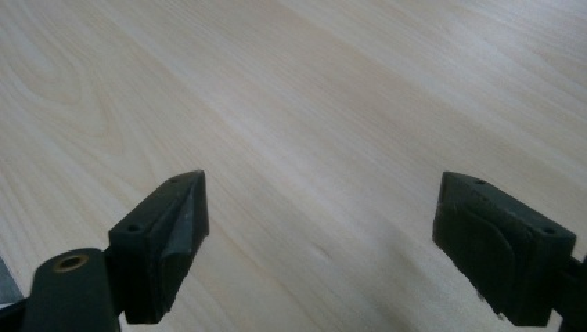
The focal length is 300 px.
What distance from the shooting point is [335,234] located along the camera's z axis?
0.418 ft

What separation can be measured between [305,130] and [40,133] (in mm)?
137

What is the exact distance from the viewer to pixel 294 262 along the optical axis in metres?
0.123

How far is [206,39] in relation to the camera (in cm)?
17.7

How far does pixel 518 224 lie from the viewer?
6.6 centimetres

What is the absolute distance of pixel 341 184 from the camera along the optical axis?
0.447 ft

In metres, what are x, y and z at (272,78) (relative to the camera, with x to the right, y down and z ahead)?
(-0.011, -0.048, 0.163)

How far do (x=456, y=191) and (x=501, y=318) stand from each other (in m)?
0.060

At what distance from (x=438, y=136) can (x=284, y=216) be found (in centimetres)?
8.3

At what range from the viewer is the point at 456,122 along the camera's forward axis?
0.482 ft

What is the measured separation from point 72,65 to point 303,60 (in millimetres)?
134

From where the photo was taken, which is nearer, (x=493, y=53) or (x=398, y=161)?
(x=398, y=161)

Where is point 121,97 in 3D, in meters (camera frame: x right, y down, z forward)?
(-0.093, -0.037, 0.163)

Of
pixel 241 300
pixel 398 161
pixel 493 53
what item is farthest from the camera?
pixel 493 53

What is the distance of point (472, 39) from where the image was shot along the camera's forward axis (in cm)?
16.8

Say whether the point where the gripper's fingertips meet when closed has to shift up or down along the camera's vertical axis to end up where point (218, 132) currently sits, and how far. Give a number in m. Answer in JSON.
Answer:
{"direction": "up", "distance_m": 0.023}

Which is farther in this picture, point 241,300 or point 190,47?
point 190,47

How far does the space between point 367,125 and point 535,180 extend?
3.05 inches

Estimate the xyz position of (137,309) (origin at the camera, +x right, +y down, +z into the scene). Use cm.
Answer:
(-3.4, 3.2, 6.6)

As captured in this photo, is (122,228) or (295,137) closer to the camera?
(122,228)

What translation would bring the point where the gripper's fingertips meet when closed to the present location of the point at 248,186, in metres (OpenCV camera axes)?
(-0.029, 0.003, 0.026)

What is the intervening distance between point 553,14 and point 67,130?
0.909 feet

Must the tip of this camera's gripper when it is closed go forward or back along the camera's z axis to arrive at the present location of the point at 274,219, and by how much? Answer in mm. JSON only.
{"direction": "forward", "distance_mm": 19}

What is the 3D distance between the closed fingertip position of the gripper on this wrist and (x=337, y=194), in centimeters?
2.5

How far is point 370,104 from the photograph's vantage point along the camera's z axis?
154mm

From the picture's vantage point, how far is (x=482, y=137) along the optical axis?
0.143m

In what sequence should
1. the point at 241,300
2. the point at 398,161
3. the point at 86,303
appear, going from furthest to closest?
the point at 398,161 > the point at 241,300 > the point at 86,303
